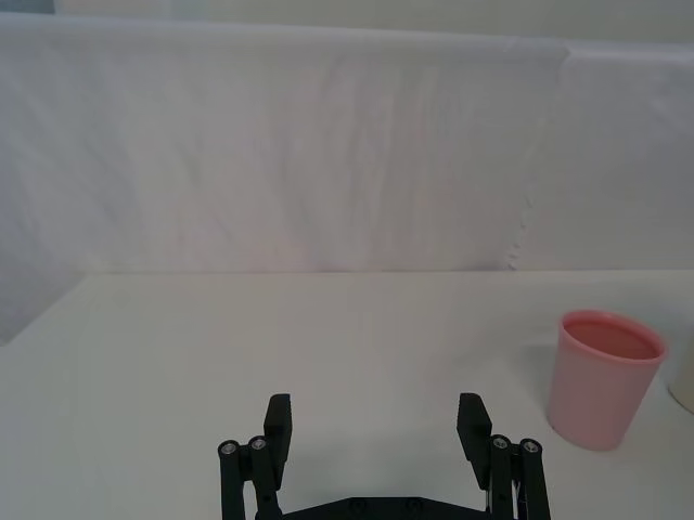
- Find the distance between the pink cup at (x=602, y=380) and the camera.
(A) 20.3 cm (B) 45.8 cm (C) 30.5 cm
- C
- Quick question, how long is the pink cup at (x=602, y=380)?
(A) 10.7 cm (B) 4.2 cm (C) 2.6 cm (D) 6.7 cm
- A
